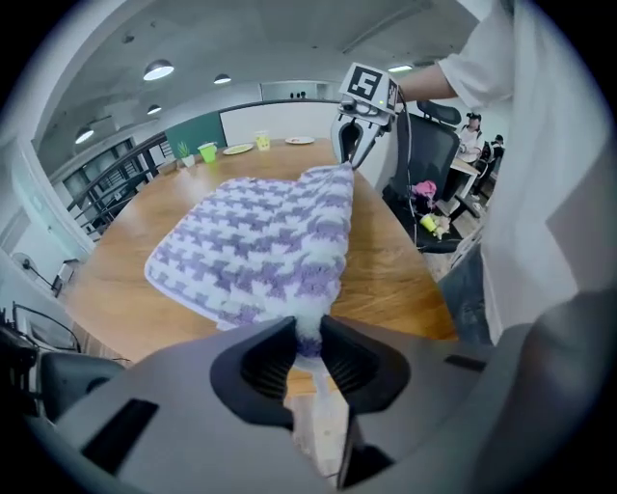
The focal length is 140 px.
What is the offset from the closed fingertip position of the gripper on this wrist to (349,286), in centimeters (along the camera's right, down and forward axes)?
(5.2, 0.4, 9.0)

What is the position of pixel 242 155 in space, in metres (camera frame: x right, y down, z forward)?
(-0.292, -0.404, 0.558)

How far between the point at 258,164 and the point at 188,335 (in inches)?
21.25

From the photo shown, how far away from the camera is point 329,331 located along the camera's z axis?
9.0cm

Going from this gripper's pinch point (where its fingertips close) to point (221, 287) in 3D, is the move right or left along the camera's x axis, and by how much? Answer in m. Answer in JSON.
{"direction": "left", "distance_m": 0.137}

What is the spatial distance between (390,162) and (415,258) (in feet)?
3.149

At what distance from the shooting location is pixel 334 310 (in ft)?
0.587

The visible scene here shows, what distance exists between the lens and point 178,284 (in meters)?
0.186

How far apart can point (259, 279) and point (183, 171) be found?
2.328 feet

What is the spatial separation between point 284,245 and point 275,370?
18.2 centimetres

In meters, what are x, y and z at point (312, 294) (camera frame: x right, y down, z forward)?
(0.004, 0.041, 0.118)

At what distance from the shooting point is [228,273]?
20.8 cm

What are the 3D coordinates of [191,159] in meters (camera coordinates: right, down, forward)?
(-0.567, -0.421, 0.533)

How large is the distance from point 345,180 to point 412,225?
0.927m

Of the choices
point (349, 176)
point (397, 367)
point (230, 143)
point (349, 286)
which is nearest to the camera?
point (397, 367)

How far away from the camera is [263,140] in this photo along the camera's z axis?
56.3 cm

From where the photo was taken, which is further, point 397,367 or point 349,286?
point 349,286

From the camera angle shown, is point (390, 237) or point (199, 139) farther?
point (199, 139)

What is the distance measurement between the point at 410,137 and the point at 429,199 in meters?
0.481

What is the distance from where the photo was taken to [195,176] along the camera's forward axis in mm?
452

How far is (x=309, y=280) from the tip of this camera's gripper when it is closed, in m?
0.029

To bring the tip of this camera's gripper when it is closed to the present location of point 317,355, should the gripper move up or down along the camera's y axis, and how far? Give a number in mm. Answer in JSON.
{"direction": "down", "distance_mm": 34}

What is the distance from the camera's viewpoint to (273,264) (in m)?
0.214

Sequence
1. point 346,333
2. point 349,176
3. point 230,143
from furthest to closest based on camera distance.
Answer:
1. point 230,143
2. point 349,176
3. point 346,333

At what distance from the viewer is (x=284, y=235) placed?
252mm

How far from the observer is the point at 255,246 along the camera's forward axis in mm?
243

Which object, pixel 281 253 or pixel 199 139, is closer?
pixel 281 253
